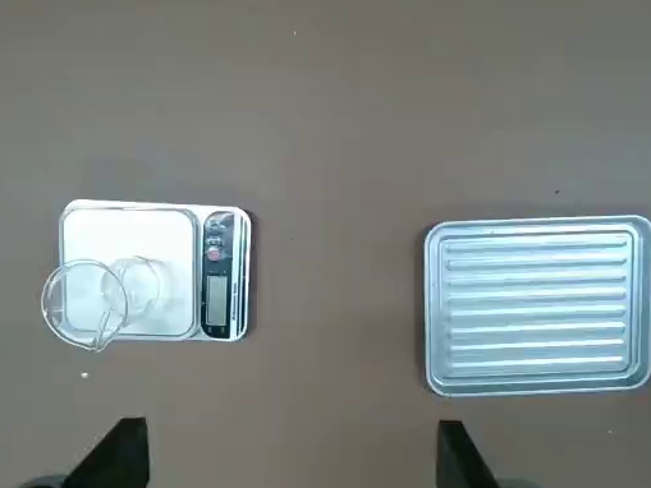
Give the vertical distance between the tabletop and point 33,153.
0.0 inches
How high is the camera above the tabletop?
21.8 inches
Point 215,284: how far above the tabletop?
0.6 inches
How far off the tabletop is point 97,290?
1.4 inches
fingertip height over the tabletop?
15.9 inches
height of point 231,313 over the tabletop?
0.6 inches
